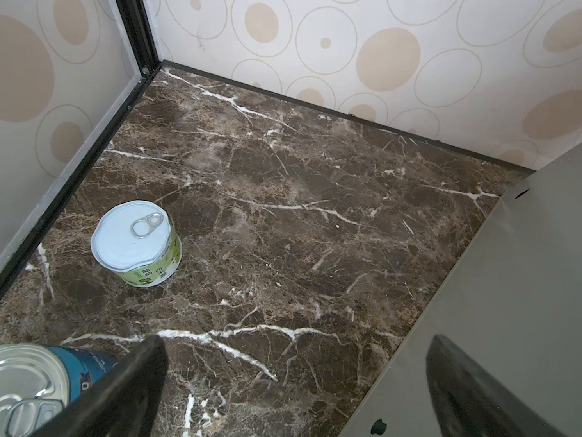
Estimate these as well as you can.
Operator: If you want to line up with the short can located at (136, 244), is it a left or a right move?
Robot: Left
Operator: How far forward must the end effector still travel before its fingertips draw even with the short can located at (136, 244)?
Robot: 167 millimetres
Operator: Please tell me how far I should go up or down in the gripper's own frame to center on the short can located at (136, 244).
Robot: Down 71 millimetres
